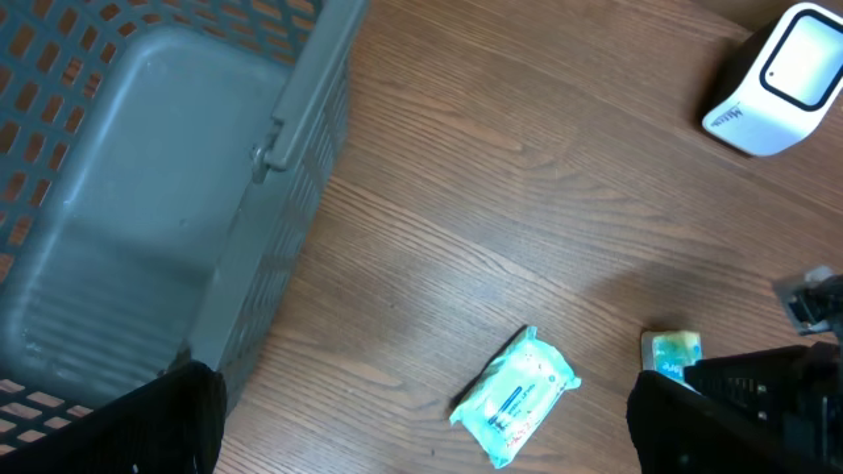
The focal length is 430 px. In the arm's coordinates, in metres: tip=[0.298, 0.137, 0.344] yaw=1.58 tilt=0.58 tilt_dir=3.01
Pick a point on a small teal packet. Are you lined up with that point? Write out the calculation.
Small teal packet: pixel (505, 407)
Spot straight below the gripper: (391, 311)
Offset right in the picture ≈ 0.112 m
Offset up in the picture ≈ -0.092 m
Picture right, in the arm's axes = (cos(yaw), sin(yaw)) = (cos(1.58), sin(1.58)) = (-0.009, 1.000)
Picture up, in the arm's axes = (-sin(yaw), cos(yaw)) = (-1.000, -0.009)
Move = offset right × picture right + offset up × picture up = 0.112 × (-0.009, 1.000) + (-0.092) × (-1.000, -0.009) = (0.091, 0.113) m
New position = tip + move = (0.298, 0.137) + (0.091, 0.113) = (0.389, 0.250) m
Length of the move = √(0.091² + 0.113²) = 0.145 m
Lined up (within 0.02 m)? 0.145 ≥ 0.02, so no
